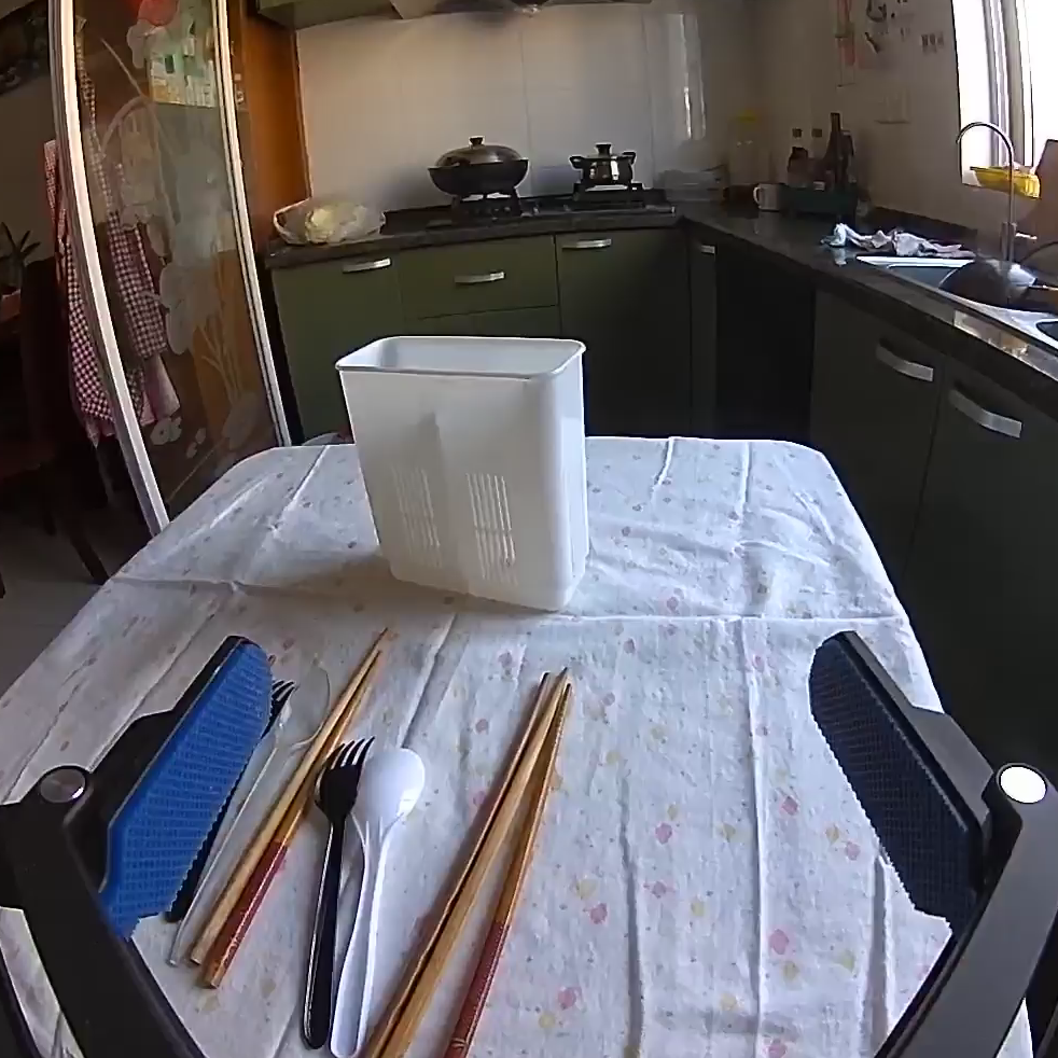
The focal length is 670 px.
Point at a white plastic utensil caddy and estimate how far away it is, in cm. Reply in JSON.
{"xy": [469, 430], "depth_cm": 36.4}
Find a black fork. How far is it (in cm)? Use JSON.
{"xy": [336, 785], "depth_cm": 27.9}
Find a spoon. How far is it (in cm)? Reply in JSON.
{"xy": [390, 785], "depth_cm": 27.9}
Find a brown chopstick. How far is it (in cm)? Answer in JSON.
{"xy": [474, 999], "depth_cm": 18.6}
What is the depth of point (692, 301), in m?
1.911
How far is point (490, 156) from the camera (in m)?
1.909
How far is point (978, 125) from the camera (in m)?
1.080
